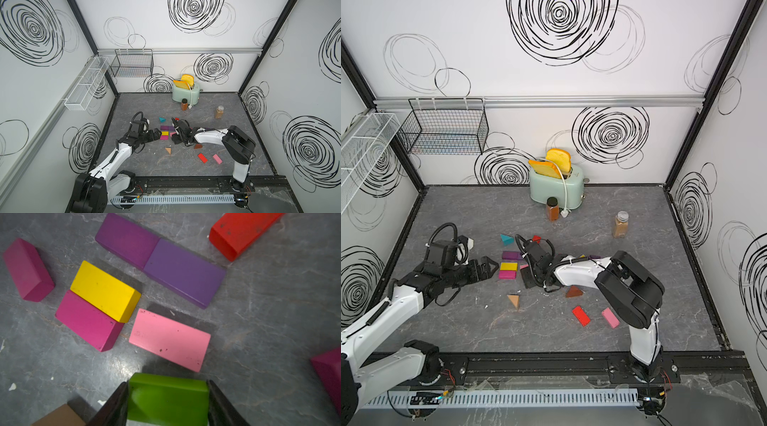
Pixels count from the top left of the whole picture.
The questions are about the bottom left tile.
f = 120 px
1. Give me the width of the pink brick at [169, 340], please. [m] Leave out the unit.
0.028
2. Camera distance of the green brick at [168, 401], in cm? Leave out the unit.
8.6
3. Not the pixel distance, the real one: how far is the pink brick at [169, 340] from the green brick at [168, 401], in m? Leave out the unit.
0.041
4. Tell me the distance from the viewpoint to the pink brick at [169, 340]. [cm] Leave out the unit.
9.3
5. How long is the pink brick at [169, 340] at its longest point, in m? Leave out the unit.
0.060
